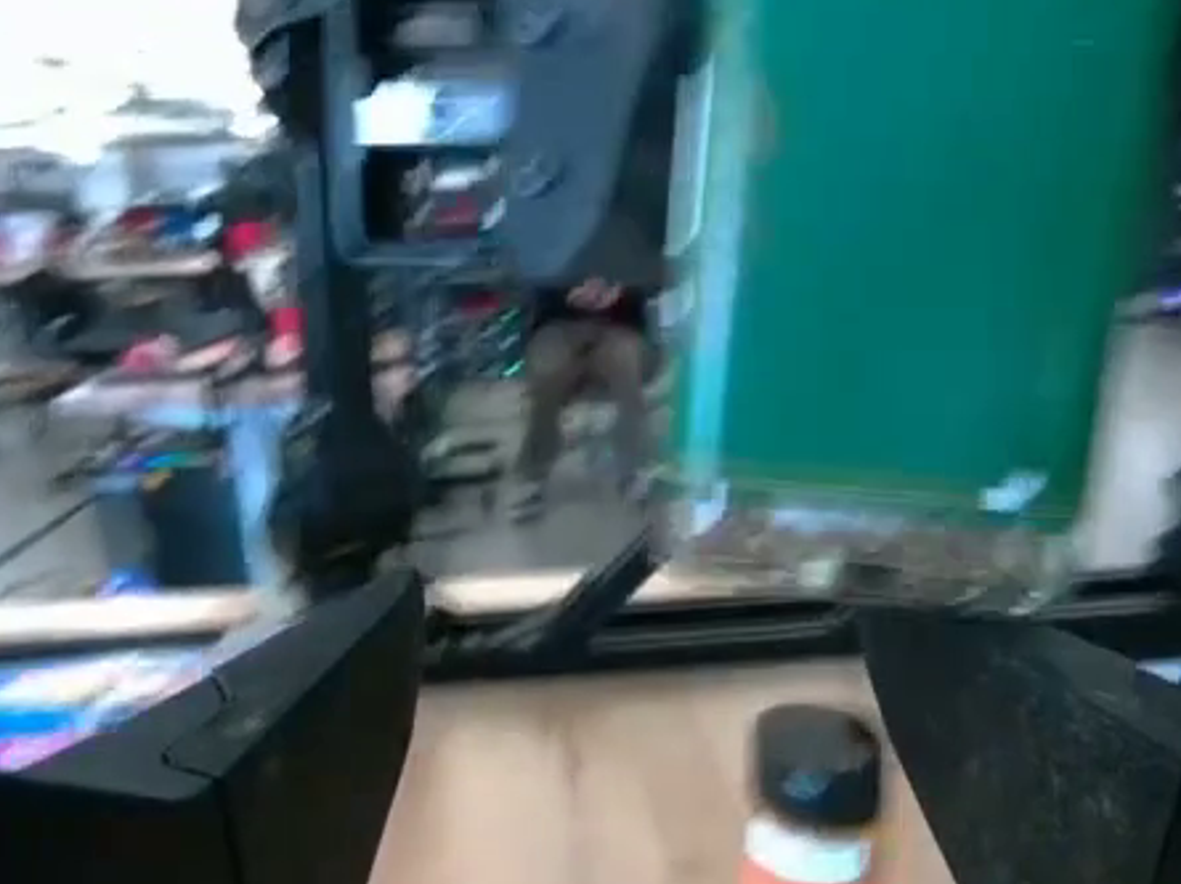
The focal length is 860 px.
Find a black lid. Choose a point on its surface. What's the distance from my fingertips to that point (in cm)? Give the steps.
Where the fingertips would meet: at (648, 603), depth ≈ 11.0 cm
Black lid: at (813, 741), depth ≈ 29.3 cm
Forward = object depth - fingertip depth = 29.3 - 11.0 = 18.3 cm
Right of the fingertips ≈ 7.4 cm
Down from the fingertips ≈ 7.9 cm
Distance = sqrt(forward^2 + right^2 + down^2) = sqrt(18.3^2 + 7.4^2 + 7.9^2) = 21.3 cm
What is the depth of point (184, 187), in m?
3.403
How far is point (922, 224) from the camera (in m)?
0.071
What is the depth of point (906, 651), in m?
0.098
